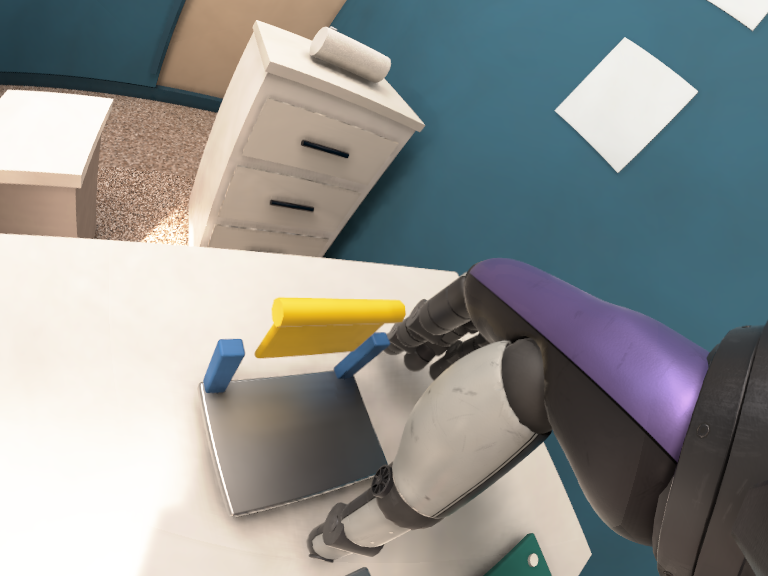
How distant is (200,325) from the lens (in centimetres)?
27.2

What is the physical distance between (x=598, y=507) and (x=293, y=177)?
1.103m

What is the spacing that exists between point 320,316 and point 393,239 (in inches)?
44.24

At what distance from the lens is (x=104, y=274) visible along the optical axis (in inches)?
9.32

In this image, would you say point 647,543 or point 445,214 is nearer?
point 647,543

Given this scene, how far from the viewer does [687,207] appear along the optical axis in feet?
1.831

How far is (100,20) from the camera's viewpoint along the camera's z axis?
1071 millimetres

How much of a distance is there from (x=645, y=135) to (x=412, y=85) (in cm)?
91.5

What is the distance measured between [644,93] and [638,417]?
941 millimetres

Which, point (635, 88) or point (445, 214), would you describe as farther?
point (445, 214)

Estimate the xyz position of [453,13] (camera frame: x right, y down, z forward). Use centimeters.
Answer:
(27.4, -108.1, 106.6)

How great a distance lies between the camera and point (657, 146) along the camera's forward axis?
0.601m

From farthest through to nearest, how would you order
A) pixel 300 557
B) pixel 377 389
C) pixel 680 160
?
pixel 680 160
pixel 377 389
pixel 300 557

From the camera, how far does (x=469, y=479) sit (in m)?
0.122

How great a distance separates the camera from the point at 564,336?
107mm

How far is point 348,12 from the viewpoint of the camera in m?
1.658

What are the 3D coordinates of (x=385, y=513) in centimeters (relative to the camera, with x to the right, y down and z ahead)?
(0.1, 10.7, 14.3)

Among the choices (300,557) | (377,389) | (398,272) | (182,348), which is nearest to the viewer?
(300,557)

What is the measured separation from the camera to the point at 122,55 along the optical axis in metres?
1.324

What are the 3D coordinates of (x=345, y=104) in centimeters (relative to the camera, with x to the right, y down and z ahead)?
(-10.8, -51.6, 89.0)

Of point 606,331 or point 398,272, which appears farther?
point 398,272

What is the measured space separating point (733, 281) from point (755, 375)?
0.785 meters

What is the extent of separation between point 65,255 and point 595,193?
97.7 centimetres
